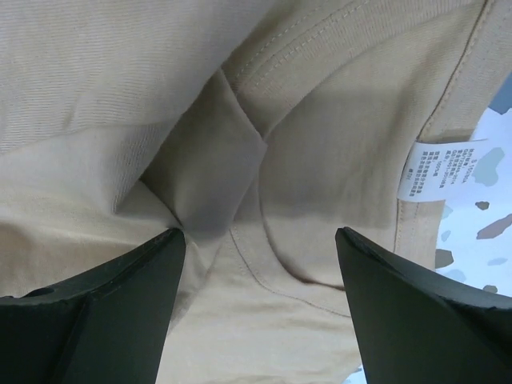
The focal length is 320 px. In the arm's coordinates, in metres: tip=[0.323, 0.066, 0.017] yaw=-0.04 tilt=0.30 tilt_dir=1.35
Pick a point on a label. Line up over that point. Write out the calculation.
Label: at (438, 170)
Spot straight below the gripper: (258, 221)
Gap right in the image ≈ 0.081 m
Gap up in the image ≈ 0.029 m
Image right, in the arm's axes = (cos(yaw), sin(yaw)) = (cos(-0.04), sin(-0.04)) = (0.999, -0.040)
Image up, in the arm's axes = (-sin(yaw), cos(yaw)) = (0.040, 0.999)
Move = gap right · image right + gap up · image up = 0.081 · (0.999, -0.040) + 0.029 · (0.040, 0.999) = (0.082, 0.026) m
New position = tip + move = (0.323, 0.066) + (0.082, 0.026) = (0.405, 0.092) m
Length of the move = √(0.082² + 0.026²) = 0.086 m
Lined up already (within 0.02 m)? 0.086 ≥ 0.02, so no
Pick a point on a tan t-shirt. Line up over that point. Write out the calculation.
Tan t-shirt: at (286, 152)
Spot straight below the gripper: (258, 221)
Gap right in the image ≈ 0.011 m
Gap up in the image ≈ 0.038 m
Image right, in the arm's axes = (cos(yaw), sin(yaw)) = (cos(-0.04), sin(-0.04)) = (0.999, -0.040)
Image up, in the arm's axes = (-sin(yaw), cos(yaw)) = (0.040, 0.999)
Move = gap right · image right + gap up · image up = 0.011 · (0.999, -0.040) + 0.038 · (0.040, 0.999) = (0.013, 0.038) m
New position = tip + move = (0.323, 0.066) + (0.013, 0.038) = (0.336, 0.104) m
Length of the move = √(0.013² + 0.038²) = 0.040 m
Lined up already (within 0.02 m)? 0.040 ≥ 0.02, so no
